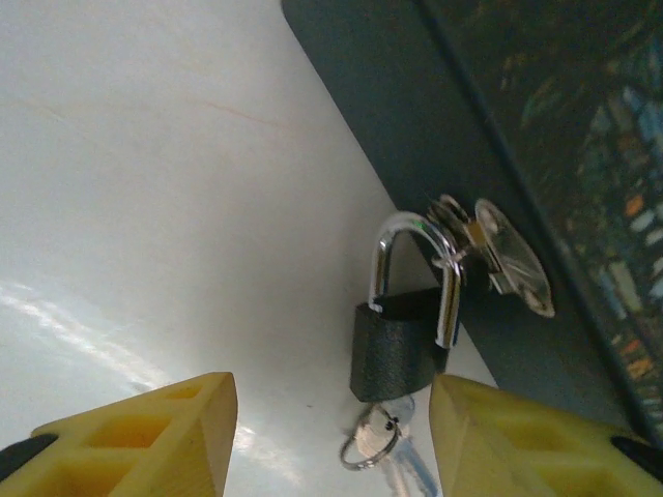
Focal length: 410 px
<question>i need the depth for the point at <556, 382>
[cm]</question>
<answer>8.3 centimeters</answer>
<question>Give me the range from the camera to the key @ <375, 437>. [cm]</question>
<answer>13.6 centimeters</answer>
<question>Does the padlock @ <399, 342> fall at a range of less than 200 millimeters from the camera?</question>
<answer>yes</answer>
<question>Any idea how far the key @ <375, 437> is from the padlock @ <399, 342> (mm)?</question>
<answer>48 millimeters</answer>
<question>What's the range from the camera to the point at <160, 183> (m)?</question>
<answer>0.119 meters</answer>
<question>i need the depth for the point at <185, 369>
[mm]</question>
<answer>126 millimeters</answer>
